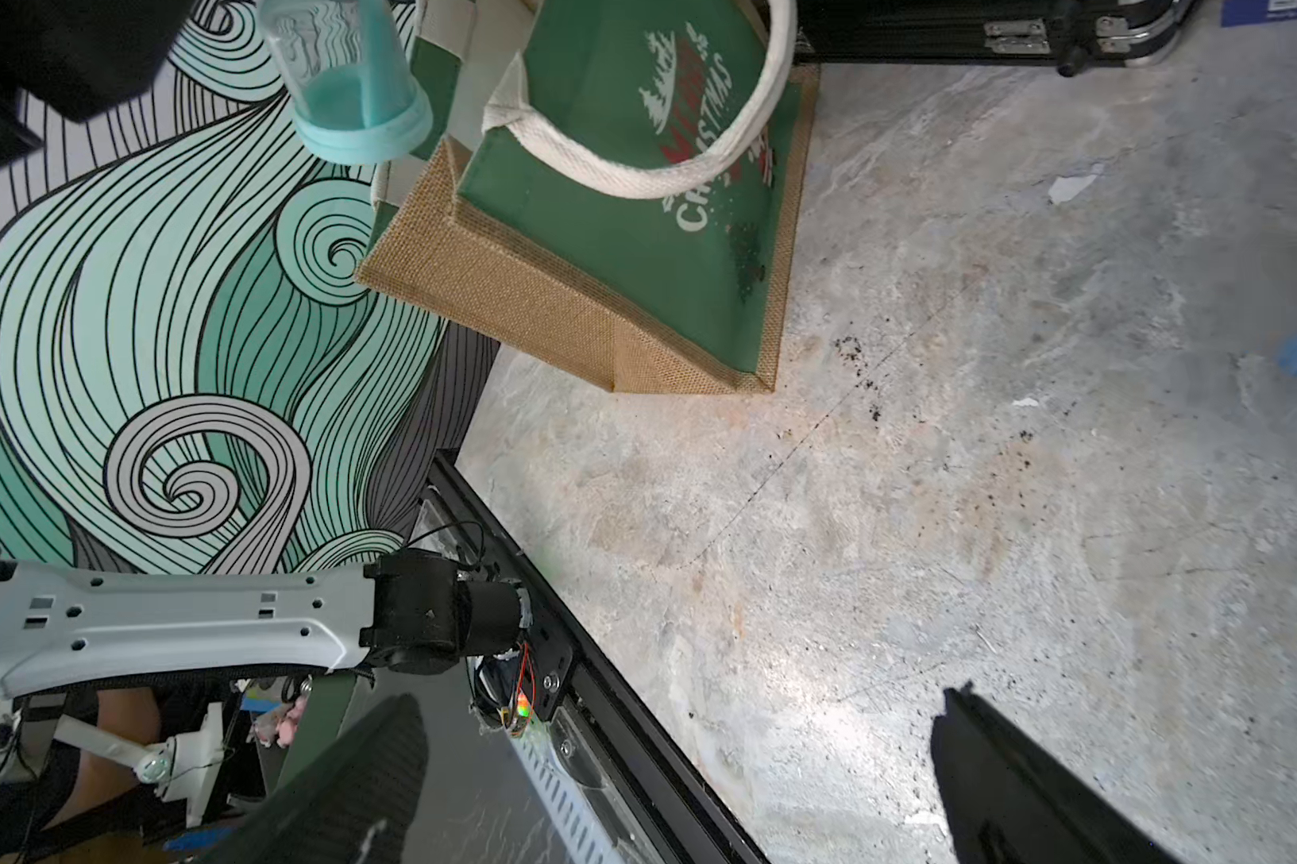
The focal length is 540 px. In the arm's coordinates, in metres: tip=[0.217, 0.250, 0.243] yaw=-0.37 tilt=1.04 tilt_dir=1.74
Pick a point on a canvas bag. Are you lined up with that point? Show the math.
Canvas bag: pixel (632, 223)
Going straight down, the gripper lands at: (990, 675)
Gap right in the picture ≈ -0.105 m
Gap up in the picture ≈ 0.218 m
Picture right, in the arm's axes = (cos(yaw), sin(yaw)) = (cos(-0.37), sin(-0.37)) = (0.932, -0.362)
Picture up, in the arm's axes = (-sin(yaw), cos(yaw)) = (0.362, 0.932)
Move = gap right · picture right + gap up · picture up = -0.105 · (0.932, -0.362) + 0.218 · (0.362, 0.932) = (-0.019, 0.241) m
New position = tip + move = (0.217, 0.250) + (-0.019, 0.241) = (0.198, 0.491) m
Distance to move = √((-0.019)² + 0.241²) = 0.242 m
Lined up (within 0.02 m)? 0.242 ≥ 0.02, so no
